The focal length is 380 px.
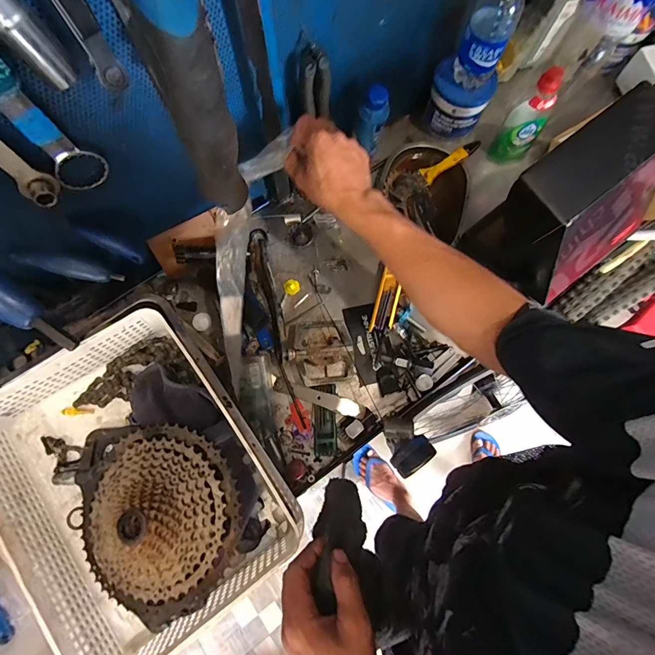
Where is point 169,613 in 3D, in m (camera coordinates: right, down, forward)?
(-0.168, 0.305, 0.403)

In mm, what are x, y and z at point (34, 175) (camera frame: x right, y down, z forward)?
(-285, -148, 369)

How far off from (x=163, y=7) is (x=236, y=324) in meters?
0.40

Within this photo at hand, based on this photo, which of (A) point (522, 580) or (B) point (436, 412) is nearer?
(A) point (522, 580)

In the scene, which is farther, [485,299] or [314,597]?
[485,299]

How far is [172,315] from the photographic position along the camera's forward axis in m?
0.52

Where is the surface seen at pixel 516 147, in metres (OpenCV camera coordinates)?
(0.337, -0.322, 0.676)

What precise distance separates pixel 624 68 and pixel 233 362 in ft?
2.96

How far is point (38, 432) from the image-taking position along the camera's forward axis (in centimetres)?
47.9

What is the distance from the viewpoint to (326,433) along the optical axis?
21.80 inches

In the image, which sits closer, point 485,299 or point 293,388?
point 485,299

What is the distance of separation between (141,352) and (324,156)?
34.4 cm

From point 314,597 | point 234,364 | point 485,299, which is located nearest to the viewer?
point 314,597

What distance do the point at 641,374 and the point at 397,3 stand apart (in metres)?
0.52

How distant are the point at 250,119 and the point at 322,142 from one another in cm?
12.6

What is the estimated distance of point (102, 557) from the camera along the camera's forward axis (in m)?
0.42

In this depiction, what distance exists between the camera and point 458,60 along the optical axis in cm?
59.8

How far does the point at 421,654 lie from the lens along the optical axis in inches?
14.23

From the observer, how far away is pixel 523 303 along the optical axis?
38.9 centimetres

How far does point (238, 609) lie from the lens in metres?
1.27

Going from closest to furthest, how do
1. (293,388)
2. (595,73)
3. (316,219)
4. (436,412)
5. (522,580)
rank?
(522,580) < (293,388) < (316,219) < (595,73) < (436,412)

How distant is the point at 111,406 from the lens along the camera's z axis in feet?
1.61

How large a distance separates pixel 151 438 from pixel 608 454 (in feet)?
1.45
